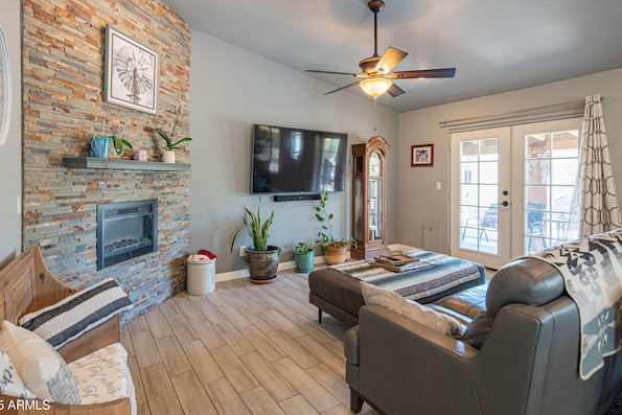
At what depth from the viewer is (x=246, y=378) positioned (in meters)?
2.21

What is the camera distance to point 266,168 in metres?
4.30

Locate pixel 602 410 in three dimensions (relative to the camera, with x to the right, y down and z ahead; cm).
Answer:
(141, 98, 161)

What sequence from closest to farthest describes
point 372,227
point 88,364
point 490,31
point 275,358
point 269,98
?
1. point 88,364
2. point 275,358
3. point 490,31
4. point 269,98
5. point 372,227

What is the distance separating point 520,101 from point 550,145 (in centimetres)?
68

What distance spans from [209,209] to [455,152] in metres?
3.76

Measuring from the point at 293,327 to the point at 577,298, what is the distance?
220 cm

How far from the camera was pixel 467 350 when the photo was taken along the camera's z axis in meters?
1.32

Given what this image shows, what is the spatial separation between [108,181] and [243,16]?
2115 millimetres

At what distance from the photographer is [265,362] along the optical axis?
2.41 m

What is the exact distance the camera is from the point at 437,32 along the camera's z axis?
3168 mm

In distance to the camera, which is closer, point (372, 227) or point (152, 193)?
point (152, 193)

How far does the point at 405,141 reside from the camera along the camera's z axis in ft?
19.0

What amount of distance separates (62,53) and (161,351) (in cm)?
233

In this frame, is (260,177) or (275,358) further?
(260,177)

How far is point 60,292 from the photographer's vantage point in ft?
6.79

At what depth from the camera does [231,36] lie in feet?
12.5

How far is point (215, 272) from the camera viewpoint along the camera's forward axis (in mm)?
4133

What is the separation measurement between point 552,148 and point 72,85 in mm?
5058

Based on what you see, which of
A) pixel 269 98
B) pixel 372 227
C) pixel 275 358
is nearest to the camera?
pixel 275 358

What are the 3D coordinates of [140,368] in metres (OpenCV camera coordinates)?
(-1.19, 1.12, 2.30)

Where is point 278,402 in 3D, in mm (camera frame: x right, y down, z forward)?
(-195, 1170, 1980)

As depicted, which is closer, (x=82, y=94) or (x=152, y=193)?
(x=82, y=94)
